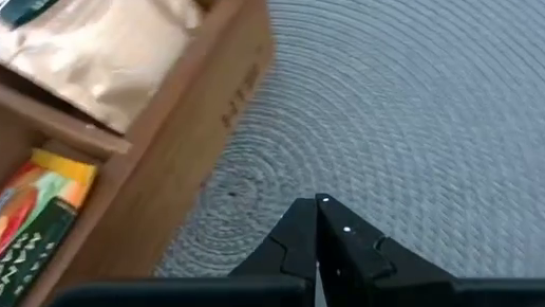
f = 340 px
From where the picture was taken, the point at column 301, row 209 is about 0.094 m away.
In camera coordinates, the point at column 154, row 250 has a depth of 0.128 m.
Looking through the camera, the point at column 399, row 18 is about 0.170 m away.
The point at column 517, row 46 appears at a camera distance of 0.155 m.
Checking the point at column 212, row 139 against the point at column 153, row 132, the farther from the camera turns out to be the point at column 212, row 139.
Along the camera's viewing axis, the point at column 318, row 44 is 0.168 m out.
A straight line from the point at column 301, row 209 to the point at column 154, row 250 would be 0.065 m long.
